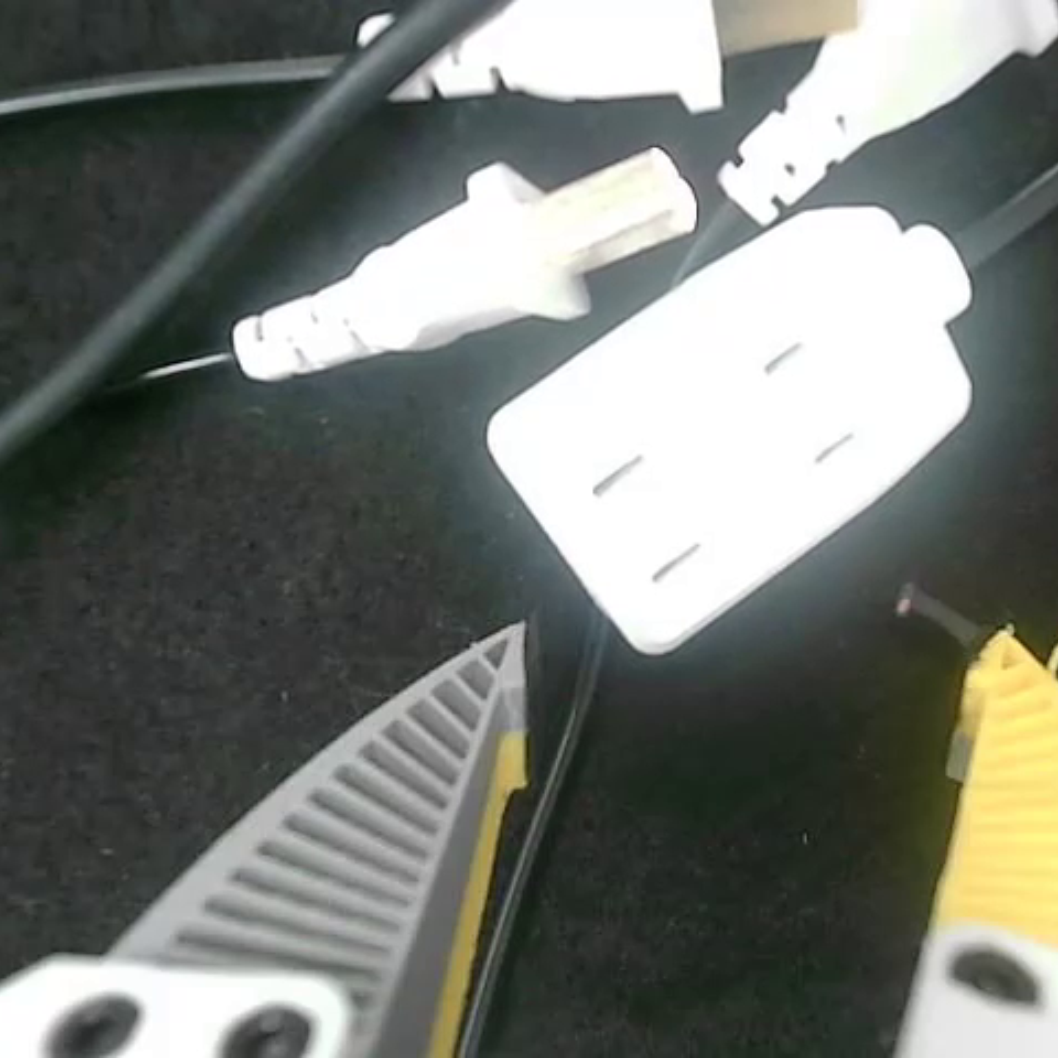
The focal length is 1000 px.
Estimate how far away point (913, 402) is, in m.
0.110
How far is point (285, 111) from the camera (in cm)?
11.7
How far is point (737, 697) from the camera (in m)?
0.137
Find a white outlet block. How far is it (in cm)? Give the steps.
Pixel: (768, 397)
Opposite edges: (560, 548), (960, 262)
Span in pixels = √((960 − 560)² + (548 − 262)²) = 492 px
Physical span ≈ 5.5 cm
Distance from the camera = focal length × physical span / span in pixels = 1000 × 5.5 / 492 = 11.2 cm
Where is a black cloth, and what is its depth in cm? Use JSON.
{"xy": [225, 563], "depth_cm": 12.8}
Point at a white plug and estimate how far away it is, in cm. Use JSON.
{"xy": [915, 54], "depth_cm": 10.9}
